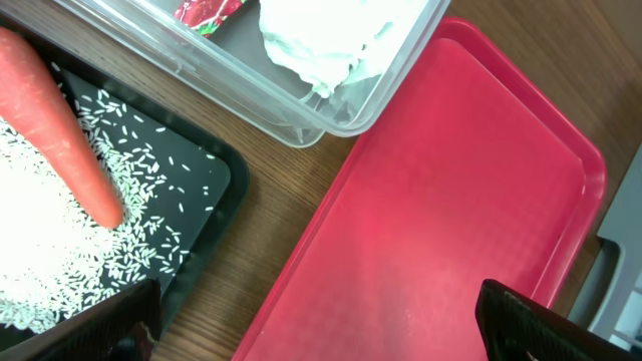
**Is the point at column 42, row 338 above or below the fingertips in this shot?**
below

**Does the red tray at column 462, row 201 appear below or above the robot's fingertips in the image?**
above

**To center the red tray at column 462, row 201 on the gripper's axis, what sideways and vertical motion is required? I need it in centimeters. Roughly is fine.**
14 cm to the right / 9 cm down

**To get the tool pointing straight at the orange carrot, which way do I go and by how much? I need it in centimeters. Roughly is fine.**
16 cm to the left / 3 cm up

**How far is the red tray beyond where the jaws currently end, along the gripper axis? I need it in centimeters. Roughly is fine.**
22 cm

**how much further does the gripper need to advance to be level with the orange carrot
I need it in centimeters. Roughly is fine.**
11 cm

